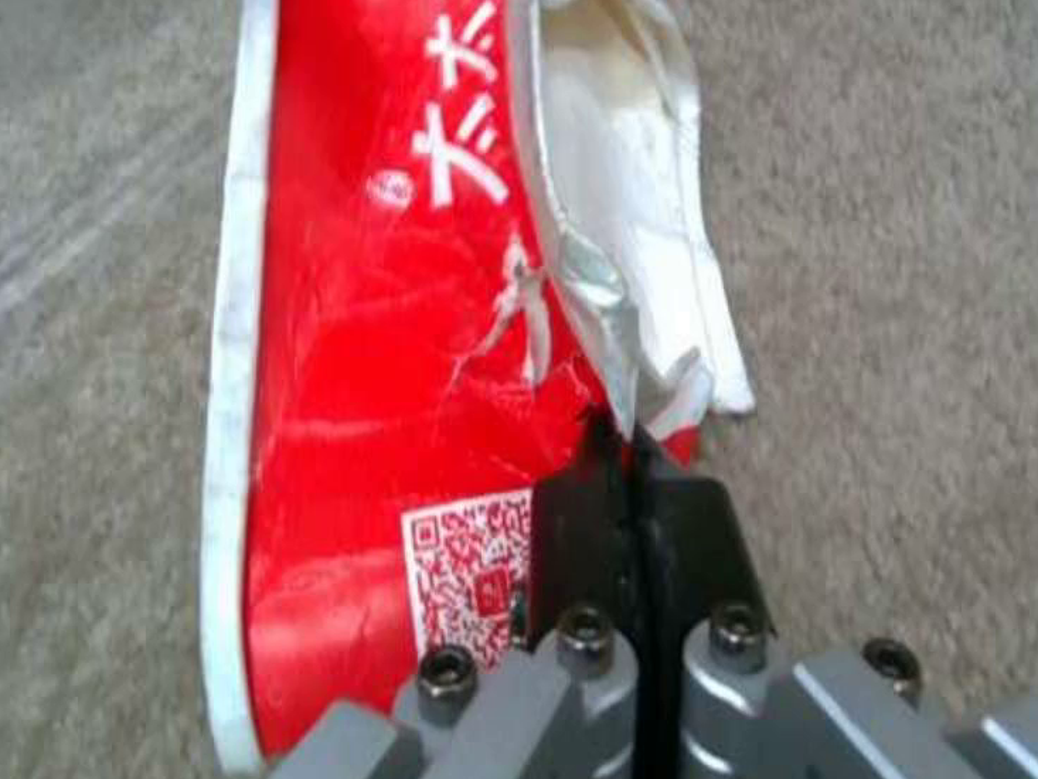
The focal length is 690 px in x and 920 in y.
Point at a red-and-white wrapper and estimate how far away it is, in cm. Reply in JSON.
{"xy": [466, 258], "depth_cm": 14.3}
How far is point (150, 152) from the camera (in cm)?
21.8
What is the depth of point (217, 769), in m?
0.132
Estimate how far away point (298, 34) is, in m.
0.156
